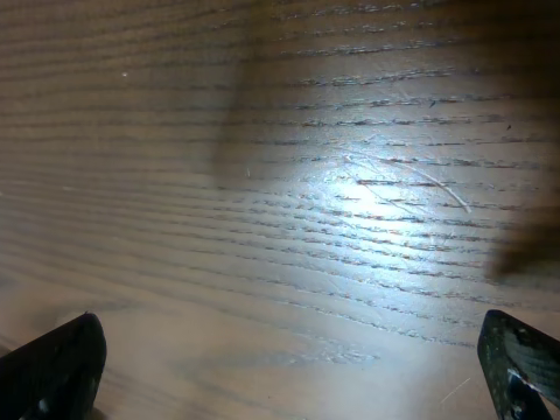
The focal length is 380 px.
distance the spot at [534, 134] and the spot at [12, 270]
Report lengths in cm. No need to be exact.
23 cm
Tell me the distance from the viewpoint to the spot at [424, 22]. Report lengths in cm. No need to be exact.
8 cm
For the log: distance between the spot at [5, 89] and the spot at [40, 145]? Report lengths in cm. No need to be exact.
2 cm
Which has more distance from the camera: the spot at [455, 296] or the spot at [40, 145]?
the spot at [40, 145]
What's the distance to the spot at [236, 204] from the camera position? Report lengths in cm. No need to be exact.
12 cm
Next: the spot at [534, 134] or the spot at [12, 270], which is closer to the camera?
the spot at [534, 134]
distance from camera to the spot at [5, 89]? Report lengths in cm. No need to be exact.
13 cm
